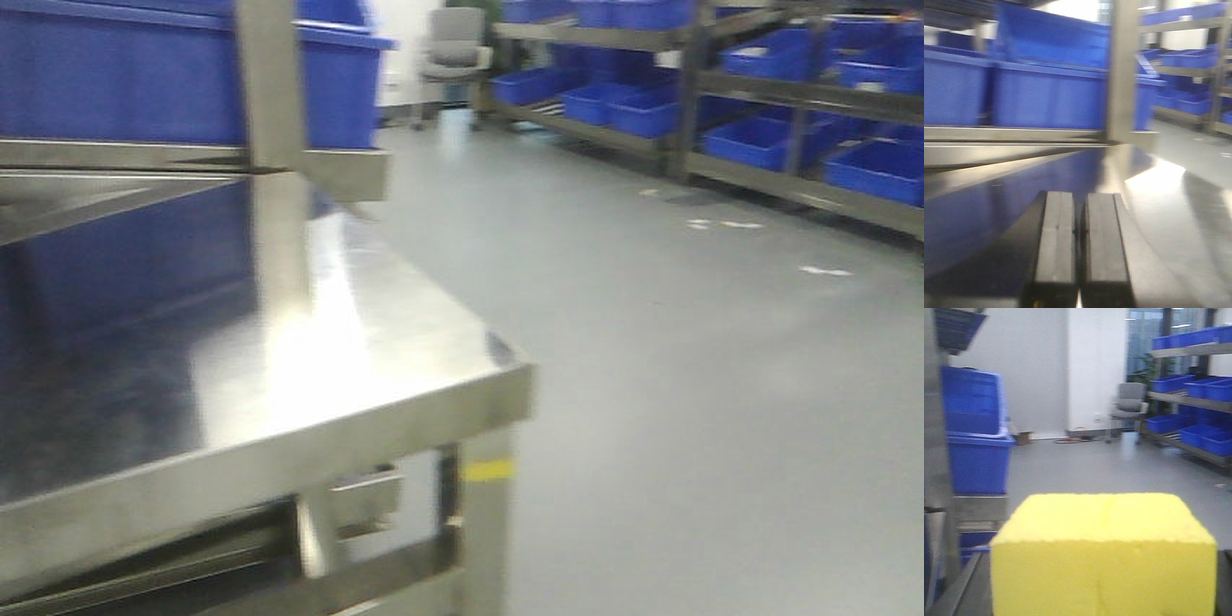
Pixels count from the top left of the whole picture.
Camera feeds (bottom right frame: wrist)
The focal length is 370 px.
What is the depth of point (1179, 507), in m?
0.094
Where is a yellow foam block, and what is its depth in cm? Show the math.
Position in the image: (1102, 585)
Opposite edges: (992, 580), (1215, 580)
Apparent span = 1215 - 992 = 223 px
Actual span ≈ 4.8 cm
Depth = focal length * actual span / apparent span = 370 * 4.8 / 223 = 8.0 cm
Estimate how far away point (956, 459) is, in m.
0.901
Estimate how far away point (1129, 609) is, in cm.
7.9
